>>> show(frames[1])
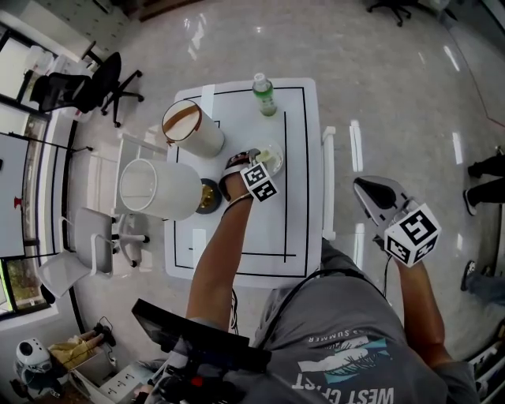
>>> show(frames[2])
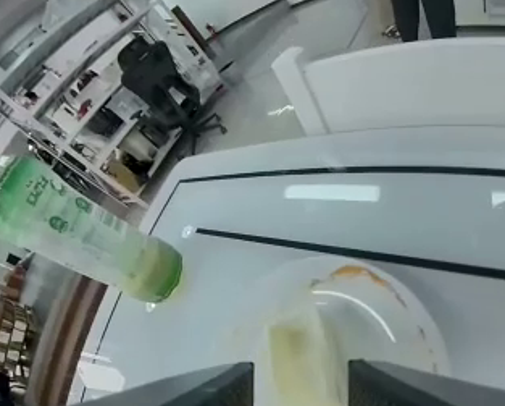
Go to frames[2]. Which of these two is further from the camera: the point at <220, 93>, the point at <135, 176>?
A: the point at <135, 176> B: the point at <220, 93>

B

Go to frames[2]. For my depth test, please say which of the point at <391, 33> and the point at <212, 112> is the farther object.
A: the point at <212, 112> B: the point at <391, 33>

A

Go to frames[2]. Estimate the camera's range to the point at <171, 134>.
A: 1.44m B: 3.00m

B

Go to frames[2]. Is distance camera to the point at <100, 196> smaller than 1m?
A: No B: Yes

A

